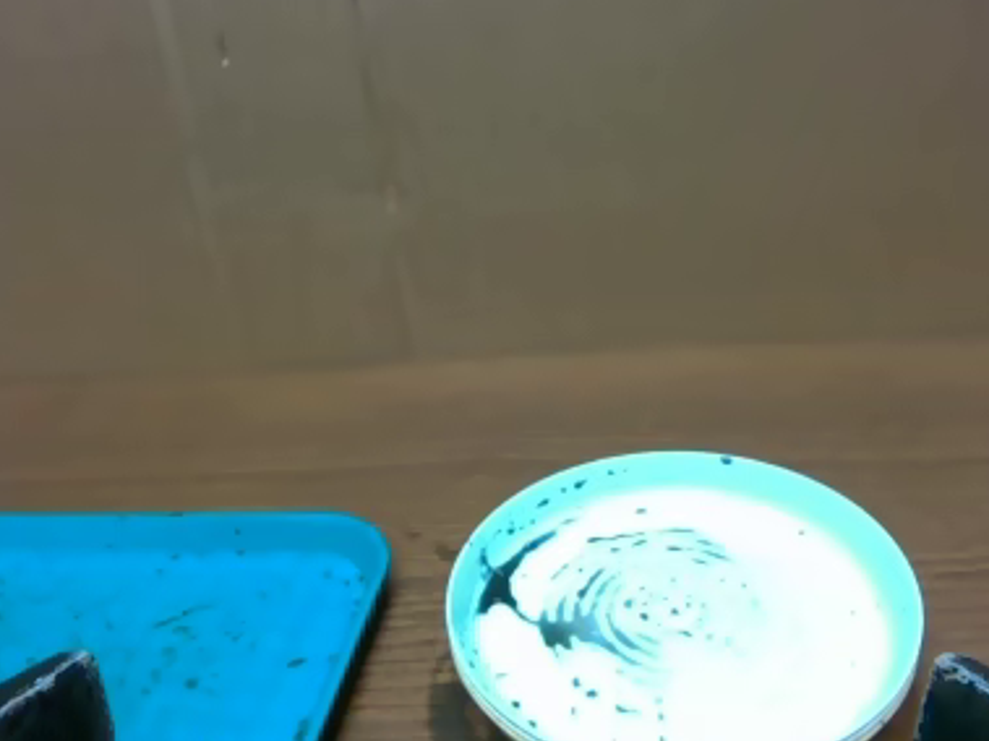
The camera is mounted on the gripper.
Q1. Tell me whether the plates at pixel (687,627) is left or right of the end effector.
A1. I'm going with right.

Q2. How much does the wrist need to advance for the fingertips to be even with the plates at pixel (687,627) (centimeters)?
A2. Around 19.7 centimeters forward.

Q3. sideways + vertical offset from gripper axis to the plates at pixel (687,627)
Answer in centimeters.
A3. You'd move 7.0 centimeters right and 15.6 centimeters down.

